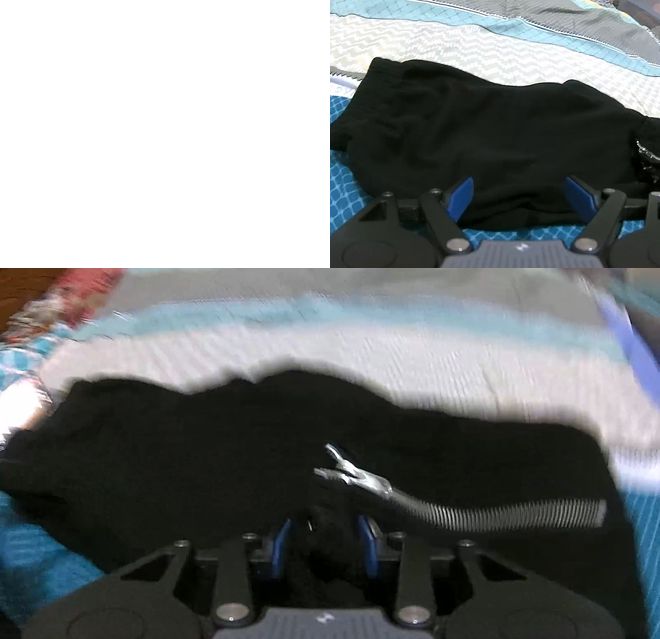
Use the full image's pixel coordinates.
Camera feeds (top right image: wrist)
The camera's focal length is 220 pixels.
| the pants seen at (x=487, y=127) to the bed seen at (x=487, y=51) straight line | 23.5cm |
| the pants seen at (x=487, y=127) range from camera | 25.5cm |
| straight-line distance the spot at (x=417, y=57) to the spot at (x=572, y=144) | 28.0cm |
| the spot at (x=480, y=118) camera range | 25.9cm |
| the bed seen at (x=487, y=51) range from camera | 42.6cm |
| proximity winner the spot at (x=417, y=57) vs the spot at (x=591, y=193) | the spot at (x=591, y=193) |
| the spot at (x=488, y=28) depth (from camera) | 50.1cm |
